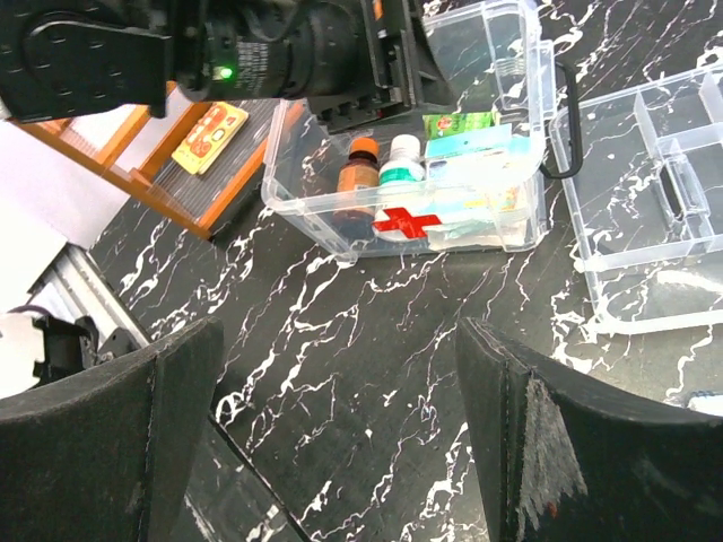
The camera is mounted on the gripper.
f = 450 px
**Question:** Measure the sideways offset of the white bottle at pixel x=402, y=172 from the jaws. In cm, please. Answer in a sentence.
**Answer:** For the fingers to line up with the white bottle at pixel x=402, y=172, the hand should shift 5.0 centimeters to the right.

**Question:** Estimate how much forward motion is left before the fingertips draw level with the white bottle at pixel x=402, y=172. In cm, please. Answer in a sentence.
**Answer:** Along where the gripper points, the separation between its tips and the white bottle at pixel x=402, y=172 is 25.0 centimeters.

